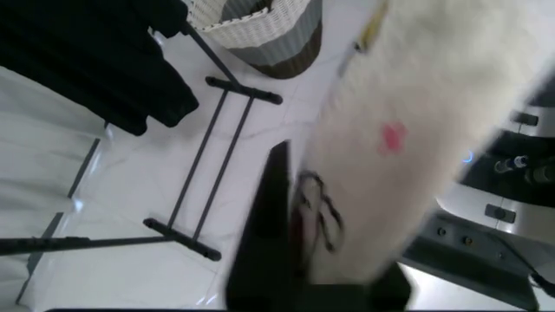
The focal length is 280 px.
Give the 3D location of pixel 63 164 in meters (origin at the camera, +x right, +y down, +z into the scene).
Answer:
(-1.053, 0.029, 1.377)

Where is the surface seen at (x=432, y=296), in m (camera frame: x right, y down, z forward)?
(0.464, 0.411, 0.824)

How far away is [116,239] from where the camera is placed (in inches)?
34.98

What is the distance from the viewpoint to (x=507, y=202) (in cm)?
28.4

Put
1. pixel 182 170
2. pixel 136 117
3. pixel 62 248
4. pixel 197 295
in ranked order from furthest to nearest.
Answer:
pixel 182 170 → pixel 197 295 → pixel 136 117 → pixel 62 248

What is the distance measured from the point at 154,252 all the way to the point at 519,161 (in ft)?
4.306

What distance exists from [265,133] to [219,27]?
0.489 meters

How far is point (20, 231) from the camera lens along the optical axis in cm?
129.6

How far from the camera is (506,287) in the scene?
274 mm

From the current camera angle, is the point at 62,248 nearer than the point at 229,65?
Yes

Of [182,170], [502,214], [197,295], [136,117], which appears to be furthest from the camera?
[182,170]

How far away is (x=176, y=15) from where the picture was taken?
2.046 feet

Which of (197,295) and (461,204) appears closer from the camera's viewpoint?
(461,204)

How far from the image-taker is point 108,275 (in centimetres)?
128.0

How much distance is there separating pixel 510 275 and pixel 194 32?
953 mm

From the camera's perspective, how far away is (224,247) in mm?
1163

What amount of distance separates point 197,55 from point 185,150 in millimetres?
501

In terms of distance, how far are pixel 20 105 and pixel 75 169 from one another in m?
0.398

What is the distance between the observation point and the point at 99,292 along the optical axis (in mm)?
1271

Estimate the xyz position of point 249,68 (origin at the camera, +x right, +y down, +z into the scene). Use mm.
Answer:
(-125, -427, 1326)

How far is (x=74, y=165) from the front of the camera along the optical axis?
4.635 feet

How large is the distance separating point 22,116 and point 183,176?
69.7 cm
